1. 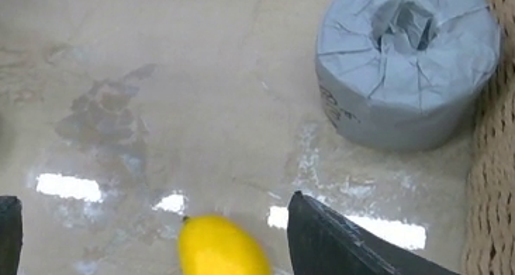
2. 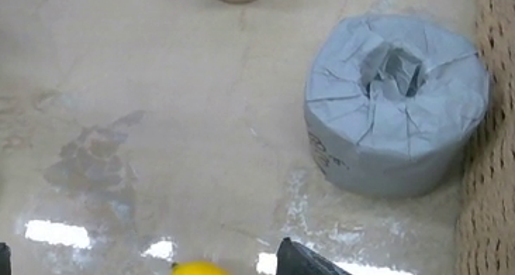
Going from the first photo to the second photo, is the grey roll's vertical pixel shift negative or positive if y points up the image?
negative

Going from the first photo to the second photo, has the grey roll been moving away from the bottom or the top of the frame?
the top

